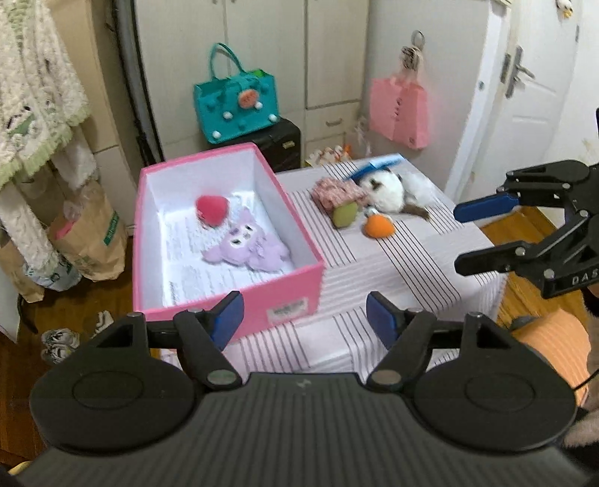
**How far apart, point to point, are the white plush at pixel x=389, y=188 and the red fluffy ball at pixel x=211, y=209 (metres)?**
0.315

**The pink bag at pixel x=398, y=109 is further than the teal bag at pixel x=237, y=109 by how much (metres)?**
0.164

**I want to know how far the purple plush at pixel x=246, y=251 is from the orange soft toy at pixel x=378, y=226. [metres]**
0.216

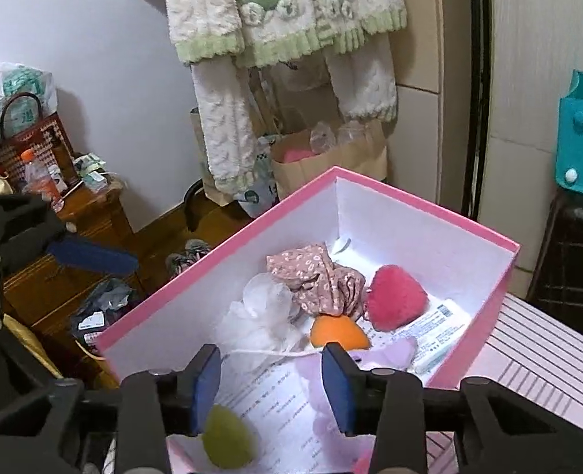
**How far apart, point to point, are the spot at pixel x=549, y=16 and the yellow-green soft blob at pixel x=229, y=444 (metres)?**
0.953

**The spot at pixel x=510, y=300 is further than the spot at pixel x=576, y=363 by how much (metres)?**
0.074

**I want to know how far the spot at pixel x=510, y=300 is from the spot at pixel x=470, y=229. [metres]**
0.125

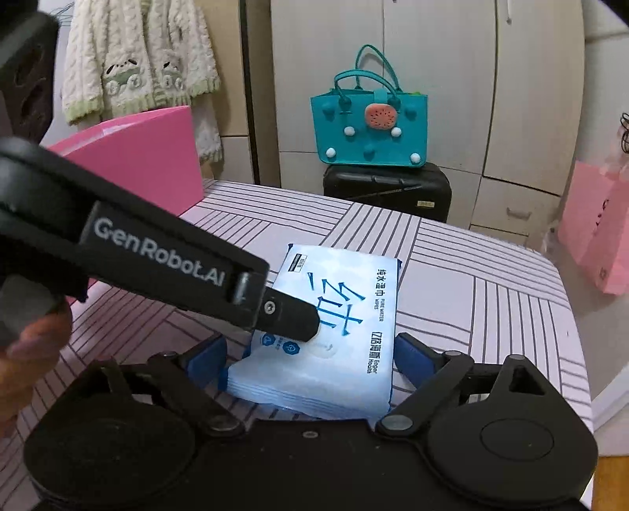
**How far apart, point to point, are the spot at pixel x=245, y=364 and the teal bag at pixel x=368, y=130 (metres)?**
0.716

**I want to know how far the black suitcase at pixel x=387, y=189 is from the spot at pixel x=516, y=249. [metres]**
0.527

